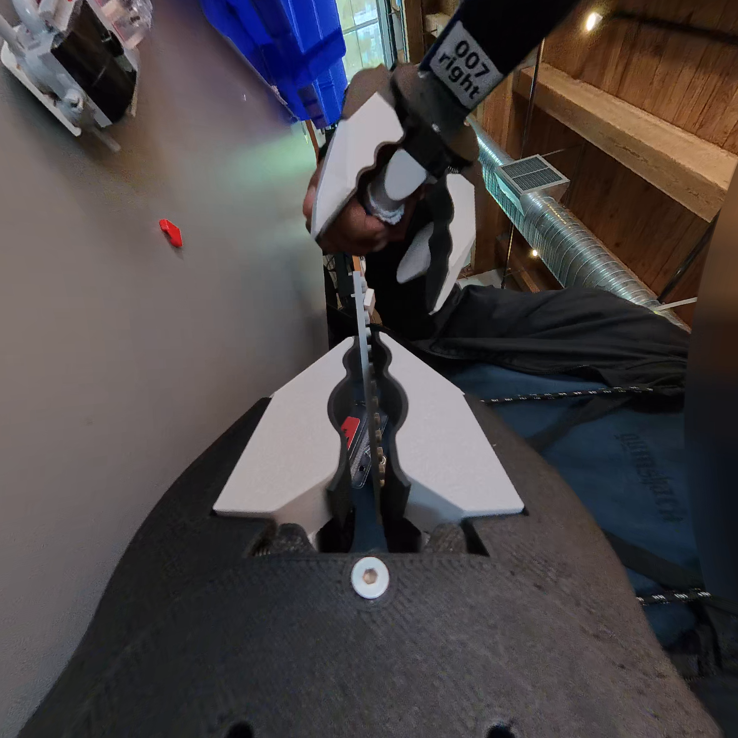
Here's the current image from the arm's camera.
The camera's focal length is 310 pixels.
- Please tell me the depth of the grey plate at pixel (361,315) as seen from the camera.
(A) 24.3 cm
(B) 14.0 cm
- (B) 14.0 cm
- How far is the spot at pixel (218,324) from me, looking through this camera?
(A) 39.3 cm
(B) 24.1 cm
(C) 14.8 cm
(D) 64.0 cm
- (C) 14.8 cm
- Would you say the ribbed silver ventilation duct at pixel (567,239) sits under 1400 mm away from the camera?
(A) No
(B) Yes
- (A) No
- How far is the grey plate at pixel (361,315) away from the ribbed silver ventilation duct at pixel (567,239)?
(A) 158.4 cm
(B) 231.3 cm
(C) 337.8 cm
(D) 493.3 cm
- (C) 337.8 cm
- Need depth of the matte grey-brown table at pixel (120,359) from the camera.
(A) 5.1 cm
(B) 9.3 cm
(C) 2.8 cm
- (B) 9.3 cm
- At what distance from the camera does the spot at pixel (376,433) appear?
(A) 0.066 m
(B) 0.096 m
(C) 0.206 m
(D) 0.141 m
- (D) 0.141 m
